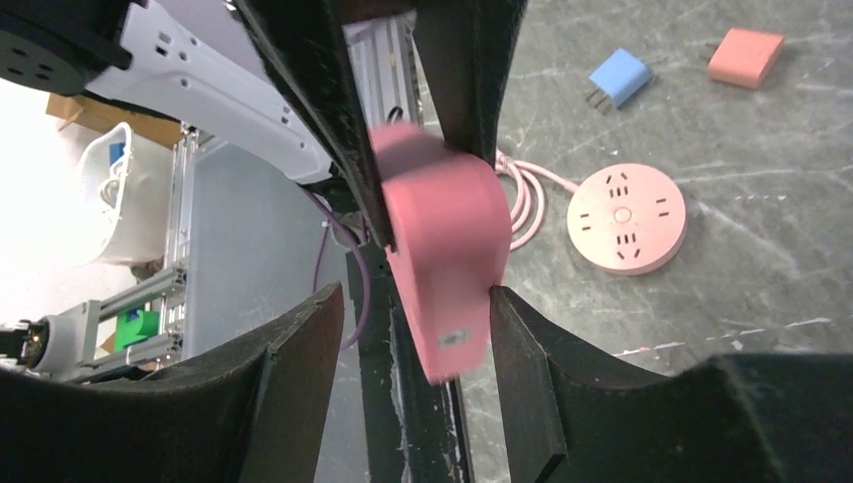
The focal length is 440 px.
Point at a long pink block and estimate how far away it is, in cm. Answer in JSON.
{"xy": [449, 208], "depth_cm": 11.8}
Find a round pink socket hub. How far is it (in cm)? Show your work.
Location: (626, 218)
Opposite edges: (626, 164), (626, 275)
Apparent size = 275 - 164 = 111 px
Physical size ~ 10.3 cm
Depth = focal length * physical size / apparent size = 440 * 10.3 / 111 = 40.8 cm
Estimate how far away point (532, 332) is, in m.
0.098
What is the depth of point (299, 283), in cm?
63.3
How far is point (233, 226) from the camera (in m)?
0.755
